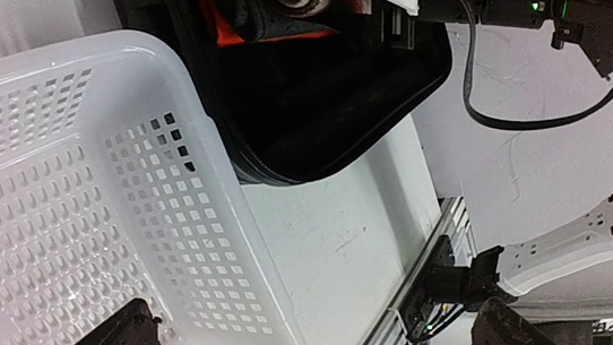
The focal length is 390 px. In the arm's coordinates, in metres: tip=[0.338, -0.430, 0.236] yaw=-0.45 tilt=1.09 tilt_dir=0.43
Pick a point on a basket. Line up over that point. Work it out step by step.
Basket: pixel (69, 201)
Spot straight below the gripper: (78, 263)
Offset right in the image ≈ -0.010 m
Offset up in the image ≈ 0.043 m
Image right, in the arm's axes = (cos(yaw), sin(yaw)) = (cos(-0.45), sin(-0.45)) = (0.900, -0.435)
Image up, in the arm's axes = (-sin(yaw), cos(yaw)) = (0.435, 0.900)
Move = offset right × image right + offset up × image up = -0.010 × (0.900, -0.435) + 0.043 × (0.435, 0.900) = (0.010, 0.043) m
Target = tip + move = (0.338, -0.430) + (0.010, 0.043) = (0.348, -0.387) m
Length of the move = √(0.010² + 0.043²) = 0.044 m
Lined up already (within 0.02 m)? 0.044 ≥ 0.02, so no
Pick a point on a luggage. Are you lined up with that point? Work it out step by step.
Luggage: pixel (307, 111)
Spot straight below the gripper: (78, 263)
Offset right in the image ≈ 0.170 m
Offset up in the image ≈ 0.145 m
Image right, in the arm's axes = (cos(yaw), sin(yaw)) = (cos(-0.45), sin(-0.45)) = (0.900, -0.435)
Image up, in the arm's axes = (-sin(yaw), cos(yaw)) = (0.435, 0.900)
Move = offset right × image right + offset up × image up = 0.170 × (0.900, -0.435) + 0.145 × (0.435, 0.900) = (0.216, 0.057) m
Target = tip + move = (0.338, -0.430) + (0.216, 0.057) = (0.554, -0.373) m
Length of the move = √(0.216² + 0.057²) = 0.223 m
Lined up (within 0.02 m)? 0.223 ≥ 0.02, so no
